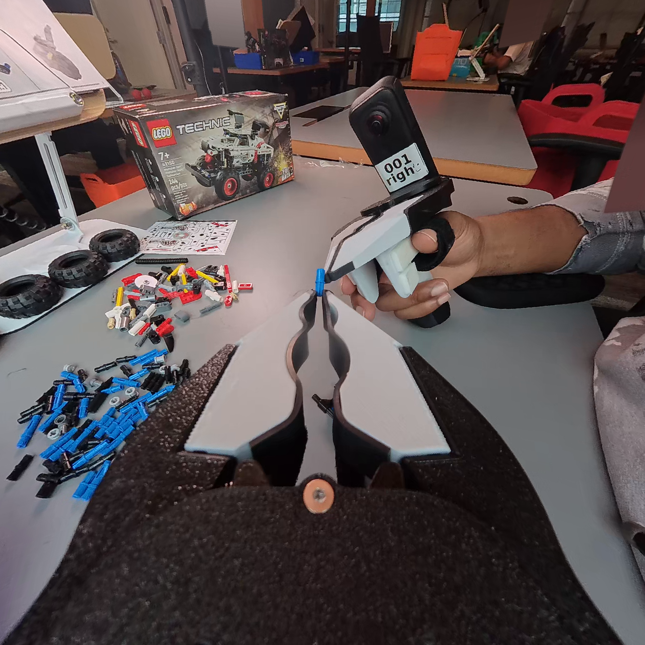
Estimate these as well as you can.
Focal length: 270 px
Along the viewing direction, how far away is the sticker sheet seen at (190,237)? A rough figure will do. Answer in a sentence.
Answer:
I'd say 41 cm.
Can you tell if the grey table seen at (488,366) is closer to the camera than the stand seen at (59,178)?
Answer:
yes
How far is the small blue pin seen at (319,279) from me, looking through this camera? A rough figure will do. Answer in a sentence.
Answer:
It's 15 cm away.
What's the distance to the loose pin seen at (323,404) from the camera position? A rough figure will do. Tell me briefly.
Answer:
21 cm.
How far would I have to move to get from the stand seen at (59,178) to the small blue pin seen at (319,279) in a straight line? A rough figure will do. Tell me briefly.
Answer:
~43 cm
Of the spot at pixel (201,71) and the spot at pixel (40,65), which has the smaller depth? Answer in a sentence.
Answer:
I'd say the spot at pixel (40,65).
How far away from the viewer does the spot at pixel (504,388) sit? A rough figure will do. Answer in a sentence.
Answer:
The spot at pixel (504,388) sits about 24 cm away.
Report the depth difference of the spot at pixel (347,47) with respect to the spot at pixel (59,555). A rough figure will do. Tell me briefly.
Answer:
Estimated 313 cm.
